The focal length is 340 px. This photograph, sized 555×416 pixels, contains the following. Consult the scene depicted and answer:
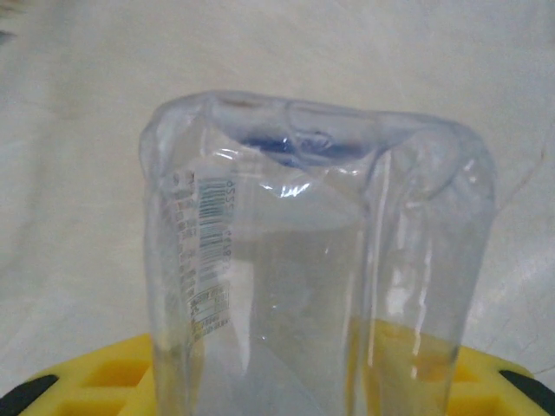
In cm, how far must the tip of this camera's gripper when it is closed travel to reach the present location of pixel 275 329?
3.3

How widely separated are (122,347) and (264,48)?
0.335 feet

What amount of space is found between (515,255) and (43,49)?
0.18m

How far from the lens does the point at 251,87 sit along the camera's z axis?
12.0cm

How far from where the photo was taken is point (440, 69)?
0.12 meters

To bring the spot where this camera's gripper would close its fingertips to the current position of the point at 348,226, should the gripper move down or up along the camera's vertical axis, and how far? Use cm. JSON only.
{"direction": "up", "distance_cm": 2.9}

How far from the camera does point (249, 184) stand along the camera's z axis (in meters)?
0.12

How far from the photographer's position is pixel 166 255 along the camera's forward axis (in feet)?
0.41

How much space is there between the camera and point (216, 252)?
124 mm

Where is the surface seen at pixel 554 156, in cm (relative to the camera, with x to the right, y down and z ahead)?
(9.6, -1.8, 11.4)

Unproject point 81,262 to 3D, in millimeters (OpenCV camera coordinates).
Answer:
(-73, 20, 129)

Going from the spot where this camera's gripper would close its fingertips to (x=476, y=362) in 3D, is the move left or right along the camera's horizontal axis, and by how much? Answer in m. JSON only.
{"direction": "right", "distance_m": 0.039}

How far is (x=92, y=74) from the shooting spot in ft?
0.41

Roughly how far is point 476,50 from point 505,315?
0.302 feet

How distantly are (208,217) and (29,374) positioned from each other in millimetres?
97

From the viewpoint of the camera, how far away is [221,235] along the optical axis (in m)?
0.12

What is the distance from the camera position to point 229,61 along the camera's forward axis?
0.394 feet

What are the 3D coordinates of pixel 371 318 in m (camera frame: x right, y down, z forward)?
(0.036, 0.040, 0.123)

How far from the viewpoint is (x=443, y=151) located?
0.384 ft

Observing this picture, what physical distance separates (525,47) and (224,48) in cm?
10.2

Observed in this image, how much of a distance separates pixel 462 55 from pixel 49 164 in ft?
0.50

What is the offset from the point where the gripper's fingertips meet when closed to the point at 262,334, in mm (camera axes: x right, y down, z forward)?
(-5, 11, 32)
